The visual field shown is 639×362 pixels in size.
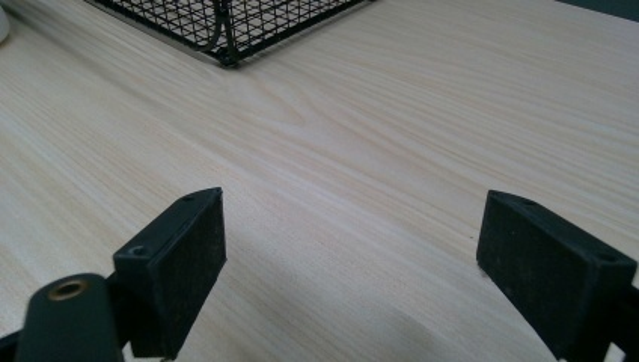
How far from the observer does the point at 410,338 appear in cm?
11.0

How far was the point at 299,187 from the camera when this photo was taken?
15.0 centimetres

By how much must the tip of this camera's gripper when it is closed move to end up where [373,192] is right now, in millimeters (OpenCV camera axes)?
(16, -3, 39)

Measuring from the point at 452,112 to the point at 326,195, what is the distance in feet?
0.335

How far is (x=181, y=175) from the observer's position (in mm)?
150

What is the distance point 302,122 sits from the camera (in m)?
0.180

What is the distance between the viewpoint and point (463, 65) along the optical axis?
23.3cm

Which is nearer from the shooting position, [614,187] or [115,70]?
[614,187]

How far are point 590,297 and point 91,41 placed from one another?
0.288m

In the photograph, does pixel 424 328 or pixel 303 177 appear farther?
pixel 303 177

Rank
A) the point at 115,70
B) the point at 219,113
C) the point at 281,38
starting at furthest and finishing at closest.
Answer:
1. the point at 281,38
2. the point at 115,70
3. the point at 219,113

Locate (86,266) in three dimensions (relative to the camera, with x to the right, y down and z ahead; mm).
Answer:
(-85, 31, 119)

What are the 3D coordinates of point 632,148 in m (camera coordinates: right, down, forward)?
(0.179, -0.019, 0.185)

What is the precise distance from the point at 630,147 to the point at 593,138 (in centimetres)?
2.0

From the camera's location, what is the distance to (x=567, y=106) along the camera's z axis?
20.9 centimetres

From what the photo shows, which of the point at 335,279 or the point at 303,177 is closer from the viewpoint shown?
the point at 335,279

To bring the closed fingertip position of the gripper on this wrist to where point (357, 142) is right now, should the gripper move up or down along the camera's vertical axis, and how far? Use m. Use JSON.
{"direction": "up", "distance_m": 0.029}

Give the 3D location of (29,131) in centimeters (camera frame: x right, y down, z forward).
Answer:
(-14.4, -2.5, 16.2)

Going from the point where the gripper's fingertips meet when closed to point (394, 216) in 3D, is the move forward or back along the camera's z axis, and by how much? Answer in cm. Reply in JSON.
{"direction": "forward", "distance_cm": 3.1}

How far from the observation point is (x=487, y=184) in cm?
15.9

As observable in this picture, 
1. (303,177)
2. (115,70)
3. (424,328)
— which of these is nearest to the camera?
(424,328)

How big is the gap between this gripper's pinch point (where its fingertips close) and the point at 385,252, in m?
0.033

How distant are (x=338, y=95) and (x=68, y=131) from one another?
0.145 meters

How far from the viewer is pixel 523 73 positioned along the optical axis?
9.14 inches

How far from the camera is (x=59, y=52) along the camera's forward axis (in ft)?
0.692

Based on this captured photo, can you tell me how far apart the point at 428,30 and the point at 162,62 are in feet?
0.669

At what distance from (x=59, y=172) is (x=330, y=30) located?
0.201 meters
